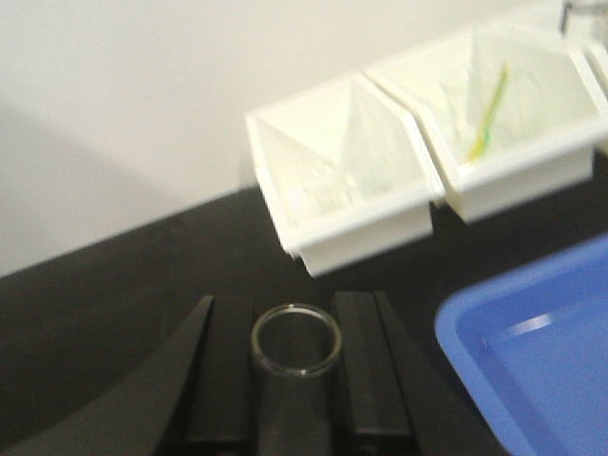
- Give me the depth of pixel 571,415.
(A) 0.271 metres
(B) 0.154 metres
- A
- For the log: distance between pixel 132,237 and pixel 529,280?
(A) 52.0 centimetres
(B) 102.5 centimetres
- A
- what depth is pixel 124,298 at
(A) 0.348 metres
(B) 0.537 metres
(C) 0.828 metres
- B
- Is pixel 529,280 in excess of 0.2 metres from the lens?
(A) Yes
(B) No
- A
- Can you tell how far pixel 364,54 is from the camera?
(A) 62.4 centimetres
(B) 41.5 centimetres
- A
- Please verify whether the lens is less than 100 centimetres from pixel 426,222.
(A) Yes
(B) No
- A
